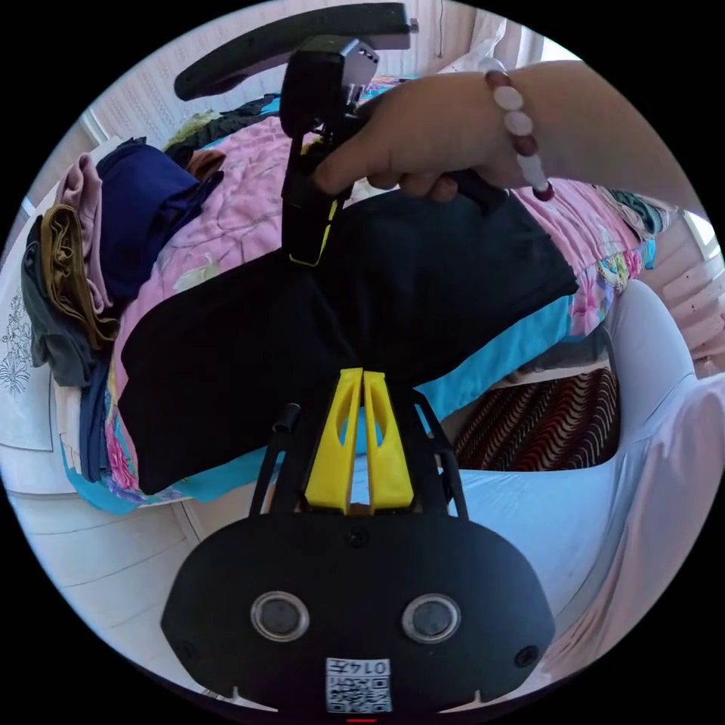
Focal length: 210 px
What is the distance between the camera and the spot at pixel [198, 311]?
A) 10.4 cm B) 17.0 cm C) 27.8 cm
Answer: B
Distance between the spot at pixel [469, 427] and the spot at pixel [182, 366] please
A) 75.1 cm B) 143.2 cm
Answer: A
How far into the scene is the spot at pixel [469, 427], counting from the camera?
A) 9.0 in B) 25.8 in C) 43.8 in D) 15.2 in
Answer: B
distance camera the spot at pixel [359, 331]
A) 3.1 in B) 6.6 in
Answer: B
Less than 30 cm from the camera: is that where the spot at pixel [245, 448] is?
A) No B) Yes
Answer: B
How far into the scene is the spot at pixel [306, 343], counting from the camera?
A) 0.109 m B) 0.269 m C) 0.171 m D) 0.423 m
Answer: C
